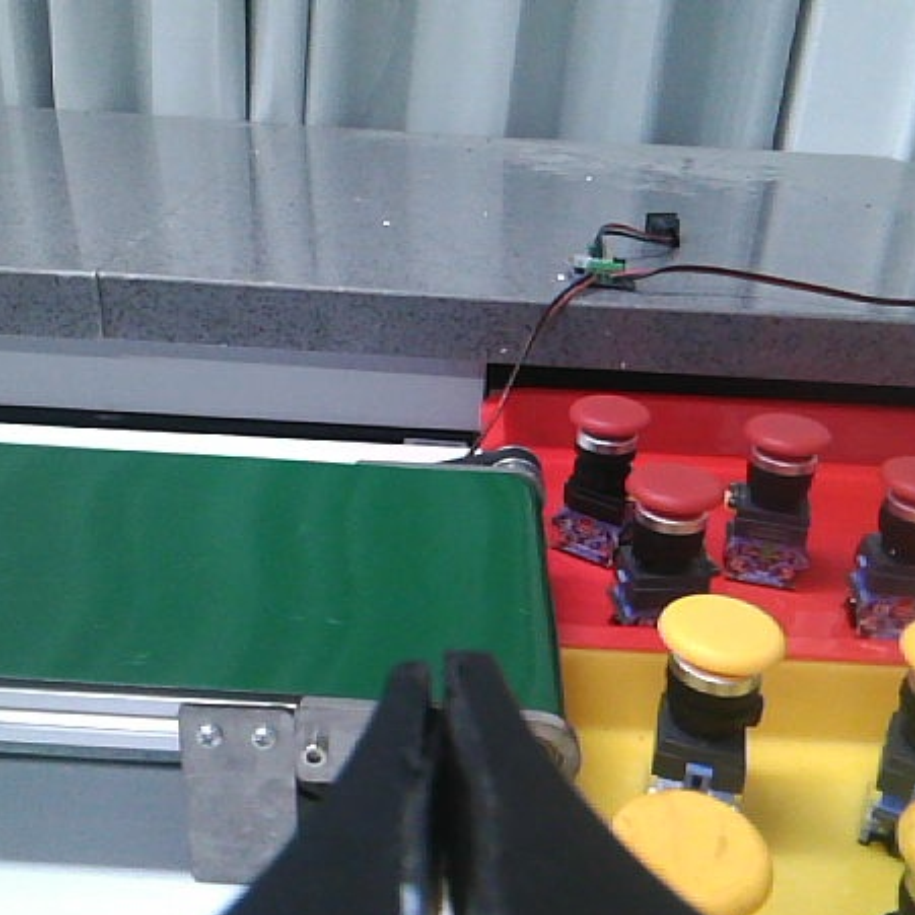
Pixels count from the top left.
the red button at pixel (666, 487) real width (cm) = 4
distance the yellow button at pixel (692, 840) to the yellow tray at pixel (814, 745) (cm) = 16
